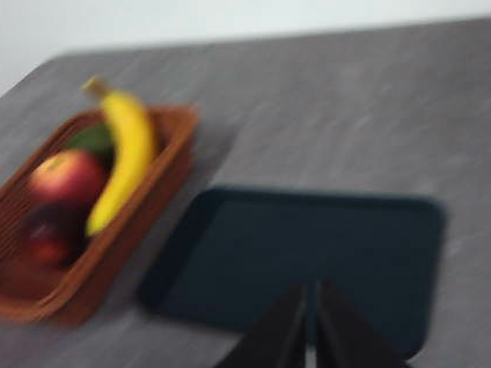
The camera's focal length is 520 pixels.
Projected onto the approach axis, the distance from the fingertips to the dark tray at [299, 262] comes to 305 mm.
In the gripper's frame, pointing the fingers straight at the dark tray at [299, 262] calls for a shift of 8 mm left and 174 mm down.
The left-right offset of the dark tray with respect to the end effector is 8 mm left.
